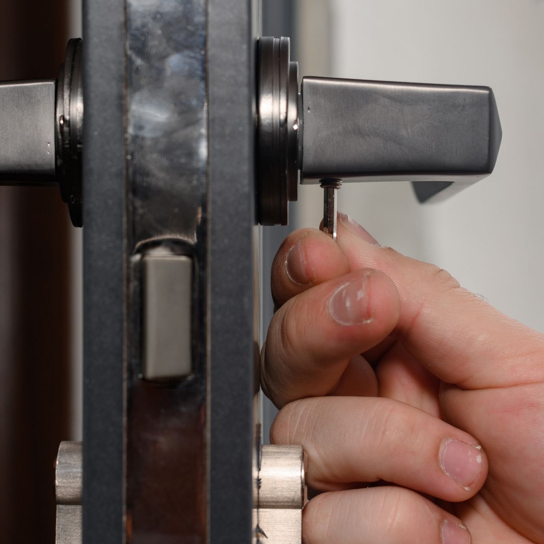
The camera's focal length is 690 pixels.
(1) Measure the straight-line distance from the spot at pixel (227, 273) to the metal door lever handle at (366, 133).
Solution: 2.3in
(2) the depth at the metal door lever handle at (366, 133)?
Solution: 7.5in.
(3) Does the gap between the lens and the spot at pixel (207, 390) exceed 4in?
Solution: yep
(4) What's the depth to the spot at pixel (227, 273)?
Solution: Roughly 6.5in.
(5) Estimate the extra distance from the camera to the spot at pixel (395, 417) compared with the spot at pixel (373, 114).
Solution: The spot at pixel (395, 417) is 2.8in farther back.
